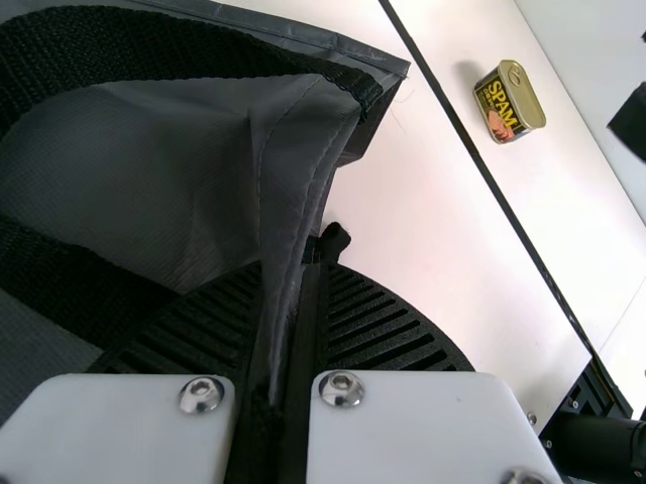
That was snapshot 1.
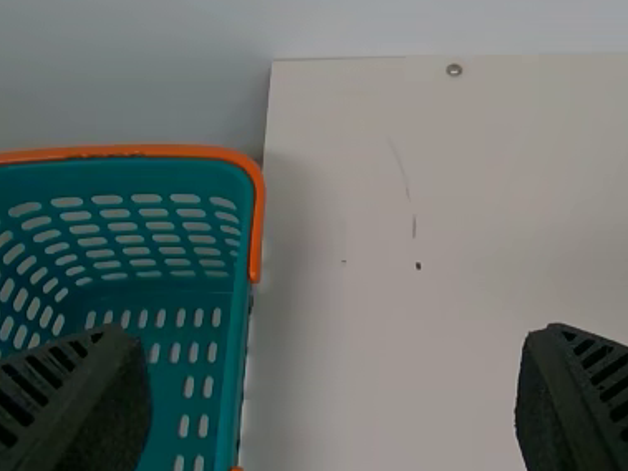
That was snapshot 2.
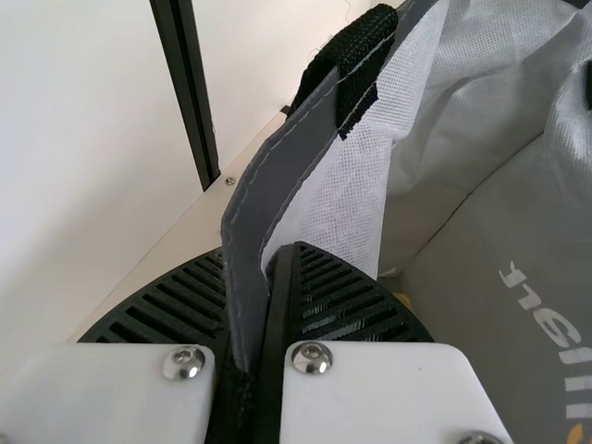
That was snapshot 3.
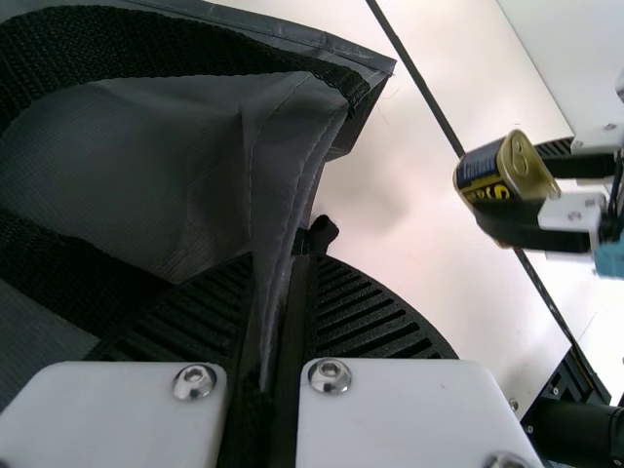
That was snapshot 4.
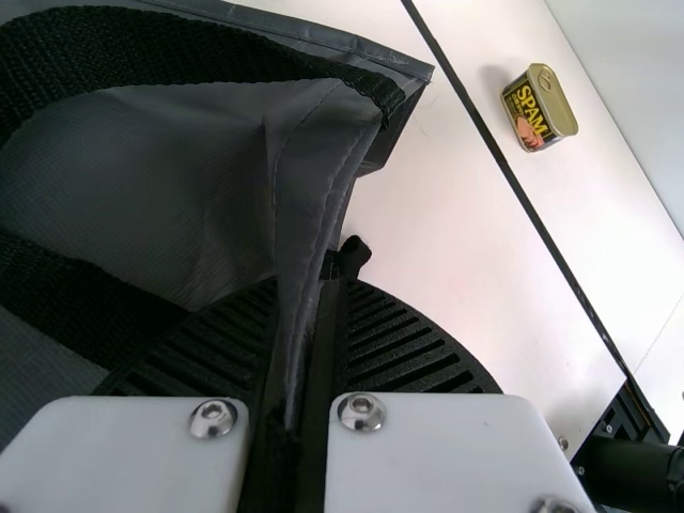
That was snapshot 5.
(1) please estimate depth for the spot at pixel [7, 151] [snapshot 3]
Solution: 24.0 cm
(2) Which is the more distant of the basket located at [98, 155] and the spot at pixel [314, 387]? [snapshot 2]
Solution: the basket located at [98, 155]
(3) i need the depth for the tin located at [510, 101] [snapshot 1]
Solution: 45.9 cm
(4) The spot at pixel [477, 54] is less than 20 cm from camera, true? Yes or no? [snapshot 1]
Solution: no
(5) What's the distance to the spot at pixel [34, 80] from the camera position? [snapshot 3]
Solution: 23.1 cm
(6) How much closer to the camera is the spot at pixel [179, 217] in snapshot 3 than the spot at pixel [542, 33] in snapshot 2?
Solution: 10.1 cm
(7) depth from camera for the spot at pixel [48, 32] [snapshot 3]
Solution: 22.4 cm
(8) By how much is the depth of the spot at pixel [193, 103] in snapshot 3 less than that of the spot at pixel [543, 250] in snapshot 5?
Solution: 8.5 cm
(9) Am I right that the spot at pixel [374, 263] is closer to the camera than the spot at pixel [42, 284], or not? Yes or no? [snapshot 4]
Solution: no
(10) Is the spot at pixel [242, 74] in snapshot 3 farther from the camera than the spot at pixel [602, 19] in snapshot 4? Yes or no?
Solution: no
